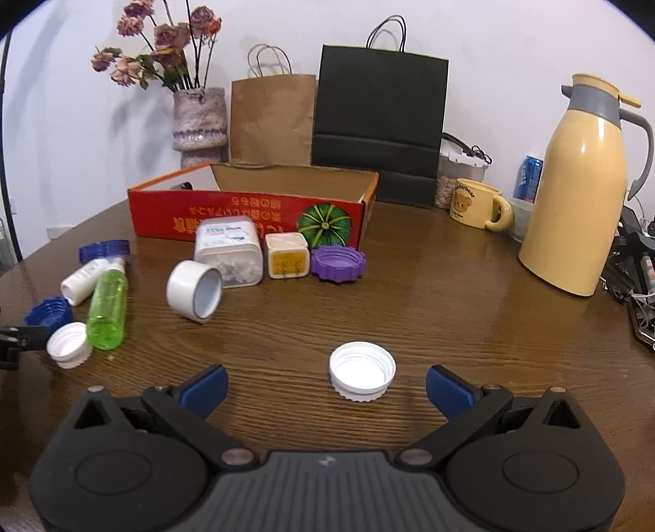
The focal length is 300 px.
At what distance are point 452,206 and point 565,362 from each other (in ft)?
1.332

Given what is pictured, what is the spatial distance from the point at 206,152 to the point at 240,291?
495 mm

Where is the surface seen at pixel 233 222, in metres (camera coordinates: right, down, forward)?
(-0.100, -0.078, 0.304)

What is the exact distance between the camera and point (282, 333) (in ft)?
0.748

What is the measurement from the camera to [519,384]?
191mm

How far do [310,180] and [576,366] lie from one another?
0.483 meters

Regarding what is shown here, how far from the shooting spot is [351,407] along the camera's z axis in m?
0.174

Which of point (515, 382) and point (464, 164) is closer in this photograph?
point (515, 382)

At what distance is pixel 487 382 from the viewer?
0.194 meters

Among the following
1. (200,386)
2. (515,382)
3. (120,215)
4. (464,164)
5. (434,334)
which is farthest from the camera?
(464,164)

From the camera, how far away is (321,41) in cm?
51.5

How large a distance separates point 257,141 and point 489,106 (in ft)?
1.810

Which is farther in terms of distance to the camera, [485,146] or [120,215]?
[485,146]

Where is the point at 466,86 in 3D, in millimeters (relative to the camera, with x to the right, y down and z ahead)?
(317, -485, 527)

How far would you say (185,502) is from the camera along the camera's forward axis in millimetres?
39

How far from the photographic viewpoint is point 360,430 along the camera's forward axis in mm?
160

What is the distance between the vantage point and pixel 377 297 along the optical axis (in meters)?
0.281

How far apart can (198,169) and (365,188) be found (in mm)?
308

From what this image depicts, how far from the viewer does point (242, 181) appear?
53.5cm

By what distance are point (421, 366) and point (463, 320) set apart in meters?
0.082

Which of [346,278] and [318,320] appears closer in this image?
[318,320]

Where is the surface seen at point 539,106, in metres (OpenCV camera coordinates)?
(0.522, -0.471, 0.507)

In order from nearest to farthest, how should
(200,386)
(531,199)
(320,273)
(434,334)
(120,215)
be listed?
(200,386)
(434,334)
(320,273)
(120,215)
(531,199)
